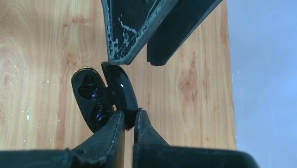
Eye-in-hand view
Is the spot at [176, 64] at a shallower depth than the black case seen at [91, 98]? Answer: Nope
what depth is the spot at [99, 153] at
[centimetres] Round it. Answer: 7
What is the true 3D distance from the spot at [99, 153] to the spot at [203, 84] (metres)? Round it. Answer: 0.48
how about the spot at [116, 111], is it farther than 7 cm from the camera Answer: Yep
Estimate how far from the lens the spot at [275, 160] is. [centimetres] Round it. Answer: 44
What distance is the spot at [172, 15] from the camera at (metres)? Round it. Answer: 0.15
